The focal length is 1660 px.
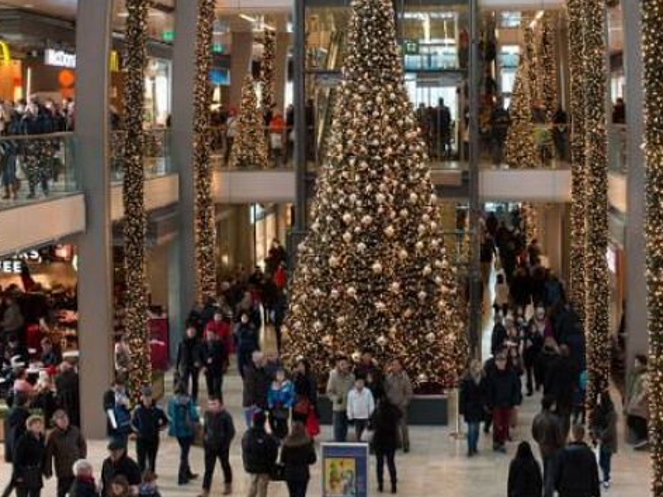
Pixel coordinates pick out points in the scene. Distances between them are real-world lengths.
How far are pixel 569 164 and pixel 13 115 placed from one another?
45.7ft

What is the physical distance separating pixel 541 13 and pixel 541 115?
6.38 m

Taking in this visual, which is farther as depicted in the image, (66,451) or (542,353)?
(542,353)

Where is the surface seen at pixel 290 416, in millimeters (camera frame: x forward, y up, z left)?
(22268, -2259, 558)

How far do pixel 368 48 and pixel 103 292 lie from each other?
5.74 metres

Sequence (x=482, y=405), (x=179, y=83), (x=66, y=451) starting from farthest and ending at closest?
(x=179, y=83) > (x=482, y=405) > (x=66, y=451)

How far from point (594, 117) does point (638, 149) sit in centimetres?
181

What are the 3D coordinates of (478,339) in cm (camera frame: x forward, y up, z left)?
(3350, -184, -298)

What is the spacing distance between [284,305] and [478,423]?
11253 millimetres

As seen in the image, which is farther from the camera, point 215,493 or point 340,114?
point 340,114

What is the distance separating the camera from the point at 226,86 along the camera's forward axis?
55.4 m

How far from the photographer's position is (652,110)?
16501 mm

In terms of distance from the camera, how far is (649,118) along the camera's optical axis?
16625mm

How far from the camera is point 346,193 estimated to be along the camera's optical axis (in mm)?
26185

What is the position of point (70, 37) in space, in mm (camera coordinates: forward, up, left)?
(43488, 5508, 6790)

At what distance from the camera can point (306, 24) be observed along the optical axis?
118ft

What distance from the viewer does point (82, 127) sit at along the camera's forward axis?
25.8 meters

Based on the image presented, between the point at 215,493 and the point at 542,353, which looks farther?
the point at 542,353

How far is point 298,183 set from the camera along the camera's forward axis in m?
36.0

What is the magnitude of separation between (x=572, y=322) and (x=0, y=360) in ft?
33.4

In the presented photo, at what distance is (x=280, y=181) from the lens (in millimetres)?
36327

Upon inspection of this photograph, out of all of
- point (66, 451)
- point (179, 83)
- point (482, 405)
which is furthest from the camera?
point (179, 83)

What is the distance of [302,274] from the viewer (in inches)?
1042
